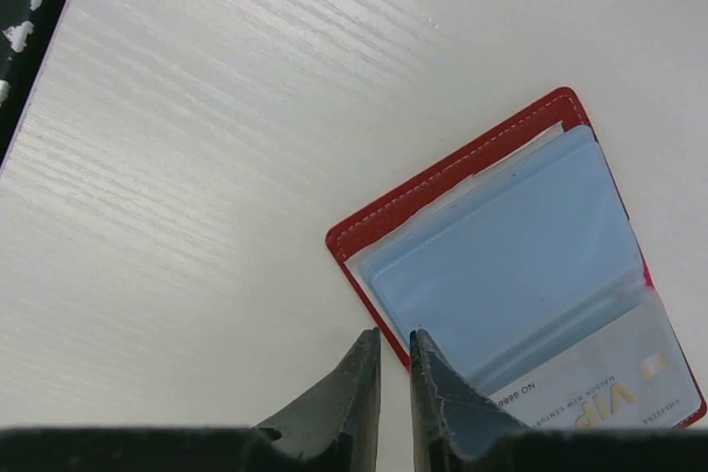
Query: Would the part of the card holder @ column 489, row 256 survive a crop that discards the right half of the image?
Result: No
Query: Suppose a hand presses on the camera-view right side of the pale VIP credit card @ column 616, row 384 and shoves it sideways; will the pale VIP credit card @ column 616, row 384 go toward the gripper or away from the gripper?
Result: Toward the gripper
